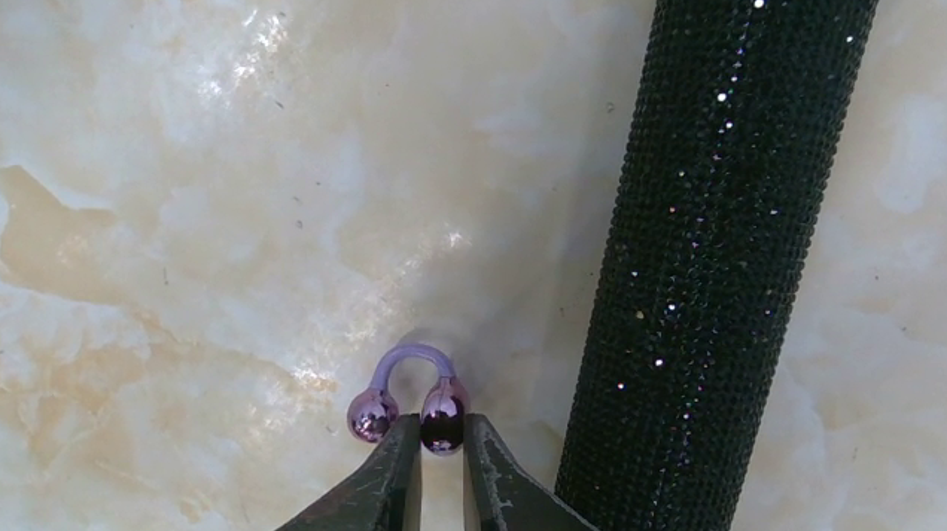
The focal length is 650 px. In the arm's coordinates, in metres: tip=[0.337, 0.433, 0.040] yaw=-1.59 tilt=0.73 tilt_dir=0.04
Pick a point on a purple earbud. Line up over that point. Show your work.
Purple earbud: at (374, 406)
Going straight down, the gripper lands at: (443, 422)
Offset right in the image ~ -0.018 m
Offset up in the image ~ 0.002 m
Image right, in the arm's axes = (cos(yaw), sin(yaw)) = (cos(-1.59), sin(-1.59)) = (-0.019, -1.000)
Image up, in the arm's axes = (-sin(yaw), cos(yaw)) = (1.000, -0.019)
Move = offset right * image right + offset up * image up = -0.018 * (-0.019, -1.000) + 0.002 * (1.000, -0.019) = (0.002, 0.018) m
Target = tip + move = (0.337, 0.433) + (0.002, 0.018) = (0.339, 0.451) m
Length of the move = sqrt(0.002**2 + 0.018**2) = 0.018 m
Lined up before moving (within 0.02 m)? 0.018 < 0.02, so yes
